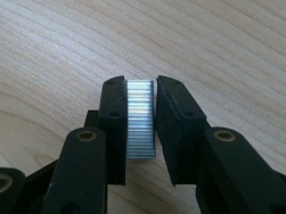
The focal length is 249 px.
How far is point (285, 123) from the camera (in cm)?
11.9
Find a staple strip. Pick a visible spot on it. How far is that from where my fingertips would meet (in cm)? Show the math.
Where the fingertips would meet: at (139, 95), depth ≈ 11.2 cm
Staple strip: at (140, 117), depth ≈ 9.6 cm
Forward = object depth − fingertip depth = 9.6 − 11.2 = -1.6 cm
Right of the fingertips ≈ -0.1 cm
Down from the fingertips ≈ 0.8 cm
Straight-line distance = √(forward² + right² + down²) = √((-1.6)² + (-0.1)² + 0.8²) = 1.8 cm
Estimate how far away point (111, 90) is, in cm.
8.9
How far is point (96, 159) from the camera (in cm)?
6.0
